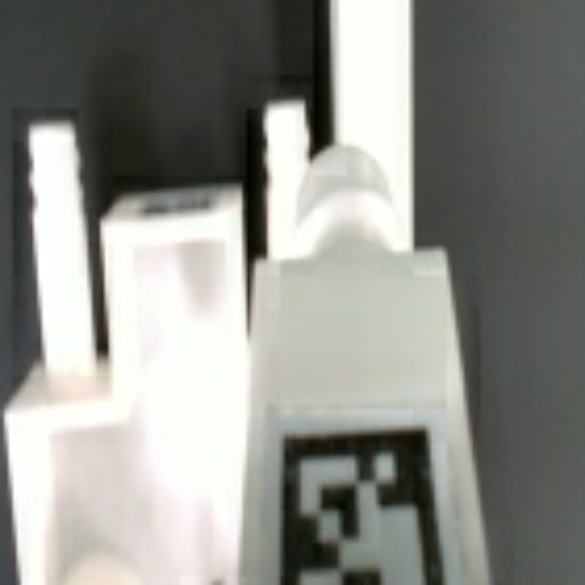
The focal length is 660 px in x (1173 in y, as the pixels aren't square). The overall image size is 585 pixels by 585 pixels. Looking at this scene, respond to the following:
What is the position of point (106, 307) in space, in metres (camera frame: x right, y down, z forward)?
(-0.062, 0.003, 0.223)

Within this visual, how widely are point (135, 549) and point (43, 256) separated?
0.219 ft

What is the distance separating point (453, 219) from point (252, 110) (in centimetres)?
7.2

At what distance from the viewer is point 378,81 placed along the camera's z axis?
0.186 meters

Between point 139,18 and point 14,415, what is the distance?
0.078 m

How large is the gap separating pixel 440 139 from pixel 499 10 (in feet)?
0.099

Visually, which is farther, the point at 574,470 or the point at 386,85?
the point at 574,470

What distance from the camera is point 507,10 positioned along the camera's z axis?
0.712 ft

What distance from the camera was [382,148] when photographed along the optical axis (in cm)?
18.8

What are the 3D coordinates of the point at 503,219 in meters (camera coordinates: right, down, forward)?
(0.073, -0.014, 0.226)

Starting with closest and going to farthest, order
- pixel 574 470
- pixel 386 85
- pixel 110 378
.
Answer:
pixel 386 85, pixel 110 378, pixel 574 470

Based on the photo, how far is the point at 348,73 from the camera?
0.186 metres

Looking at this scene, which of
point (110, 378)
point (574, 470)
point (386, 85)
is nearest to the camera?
point (386, 85)

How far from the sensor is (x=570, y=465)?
0.241 m

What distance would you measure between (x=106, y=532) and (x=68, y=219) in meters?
0.065

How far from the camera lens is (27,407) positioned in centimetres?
19.9

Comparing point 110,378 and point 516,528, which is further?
point 516,528

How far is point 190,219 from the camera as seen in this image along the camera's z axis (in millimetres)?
193

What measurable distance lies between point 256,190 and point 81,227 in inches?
2.18

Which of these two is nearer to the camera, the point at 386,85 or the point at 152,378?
the point at 386,85

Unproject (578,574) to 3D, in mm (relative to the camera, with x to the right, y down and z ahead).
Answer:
(109, 60, 247)

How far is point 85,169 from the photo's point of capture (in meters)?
0.217

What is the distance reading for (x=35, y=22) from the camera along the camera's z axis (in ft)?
0.692
